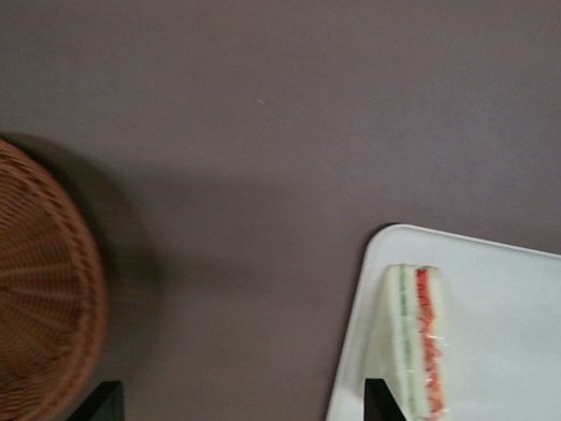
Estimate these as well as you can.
the spot at pixel column 374, row 334 depth value - 409 mm.
basket position in the image - column 22, row 334
the spot at pixel column 112, row 85 range from camera - 390 mm.
further back: the spot at pixel column 116, row 411 or the tray at pixel column 559, row 377 - The tray at pixel column 559, row 377.
distance between the sandwich at pixel column 419, row 347 and the spot at pixel column 458, row 59 - 263 mm.
